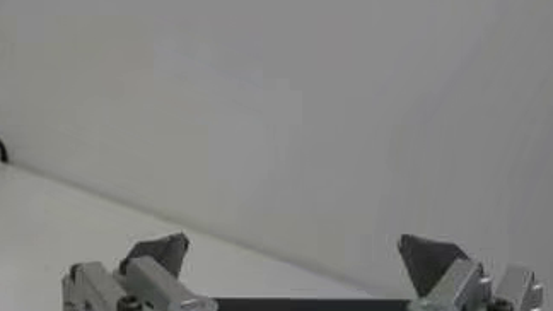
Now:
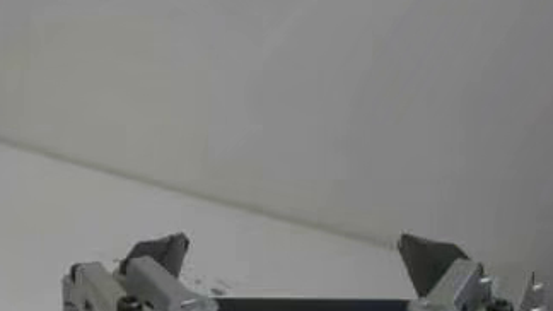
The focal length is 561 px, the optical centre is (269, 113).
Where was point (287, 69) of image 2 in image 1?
[347, 118]
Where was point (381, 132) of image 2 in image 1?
[444, 189]
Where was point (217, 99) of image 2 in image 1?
[272, 146]
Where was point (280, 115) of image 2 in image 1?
[337, 165]
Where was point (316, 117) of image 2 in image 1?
[375, 169]
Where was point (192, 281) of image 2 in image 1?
out of view
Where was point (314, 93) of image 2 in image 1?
[374, 144]
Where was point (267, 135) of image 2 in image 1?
[322, 186]
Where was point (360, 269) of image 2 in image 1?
out of view
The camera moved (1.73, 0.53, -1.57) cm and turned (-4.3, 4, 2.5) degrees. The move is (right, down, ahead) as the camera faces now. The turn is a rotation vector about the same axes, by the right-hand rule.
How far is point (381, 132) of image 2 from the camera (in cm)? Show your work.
In image 1: (444, 189)
Lens distortion: small
Corrected for the turn = (444, 189) rotated by (4.3, -4, -2.5) degrees = (403, 139)
Parallax in x = 403 − 381 = 22 px
Pixels from centre = 403 − 269 = 134 px
Depth = (focal length × move right − pixels from centre × move ahead) ÷ parallax = (561 × 1.73 − 134 × (-1.57)) ÷ 22 = (970.53 − (-210.38)) ÷ 22 = 1180.91 ÷ 22 = 53.7 cm
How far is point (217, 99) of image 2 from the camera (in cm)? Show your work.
In image 1: (272, 146)
Lens distortion: small
Corrected for the turn = (272, 146) rotated by (4.3, -4, -2.5) degrees = (233, 105)
Parallax in x = 233 − 217 = 16 px
Pixels from centre = 233 − 269 = -36 px
Depth = (focal length × move right − pixels from centre × move ahead) ÷ parallax = (561 × 1.73 − (-36) × (-1.57)) ÷ 16 = (970.53 − 56.52) ÷ 16 = 914.01 ÷ 16 = 57.1 cm
